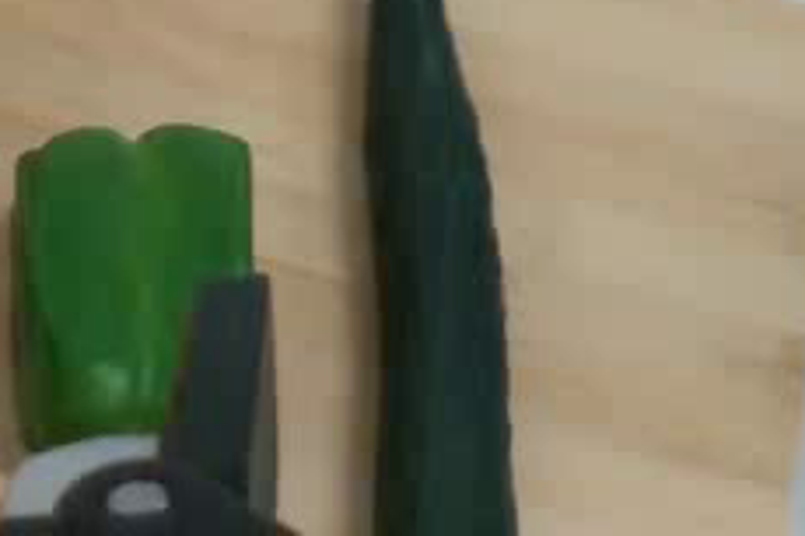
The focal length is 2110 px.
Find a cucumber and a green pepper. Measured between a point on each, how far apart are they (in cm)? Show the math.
Cucumber: pixel (446, 422), depth ~ 53.5 cm
Green pepper: pixel (127, 225), depth ~ 51.6 cm
Difference across the image ~ 9.3 cm
Depth difference = 53.5 - 51.6 = 1.9 cm
Straight-line distance = sqrt(difference across the image**2 + depth difference**2) = sqrt(9.3**2 + 1.9**2) = 9.5 cm
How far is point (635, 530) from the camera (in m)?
0.56
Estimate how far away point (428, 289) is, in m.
0.56
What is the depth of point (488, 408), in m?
0.55
